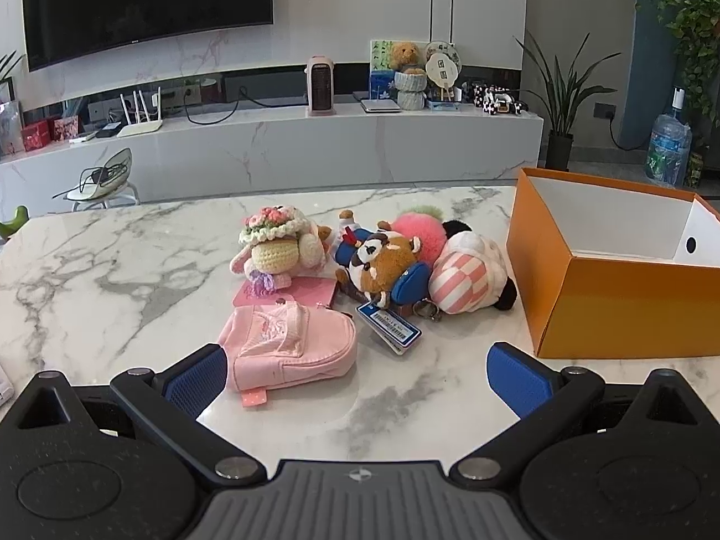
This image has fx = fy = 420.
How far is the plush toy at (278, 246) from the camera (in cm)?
42.0
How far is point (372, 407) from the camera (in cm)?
32.8
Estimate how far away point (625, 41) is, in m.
1.776
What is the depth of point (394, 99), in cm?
178.2
